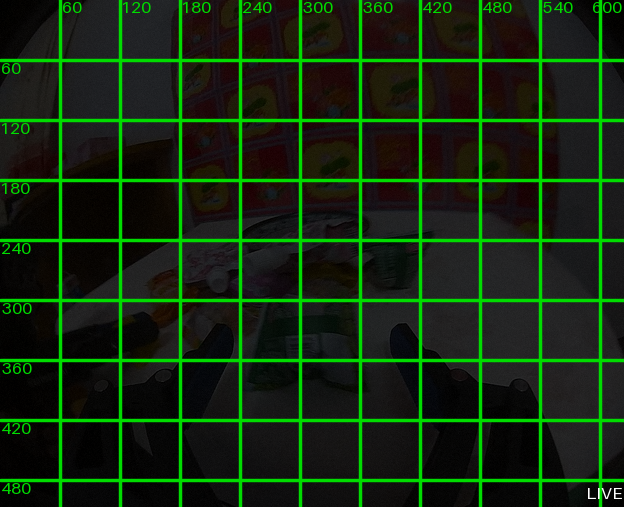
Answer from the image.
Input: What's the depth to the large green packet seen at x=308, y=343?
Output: ~105 millimetres.
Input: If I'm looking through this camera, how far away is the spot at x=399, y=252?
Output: ~167 millimetres.
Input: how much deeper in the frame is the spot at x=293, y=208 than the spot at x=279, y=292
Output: ~301 millimetres.
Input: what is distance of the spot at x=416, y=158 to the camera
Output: ~373 millimetres.
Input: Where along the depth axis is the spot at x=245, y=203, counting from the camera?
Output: ~506 millimetres.
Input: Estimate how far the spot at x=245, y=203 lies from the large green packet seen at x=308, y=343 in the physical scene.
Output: ~458 millimetres.
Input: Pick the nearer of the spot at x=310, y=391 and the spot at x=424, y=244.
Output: The spot at x=310, y=391.
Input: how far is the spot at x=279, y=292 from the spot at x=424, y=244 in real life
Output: ~116 millimetres.
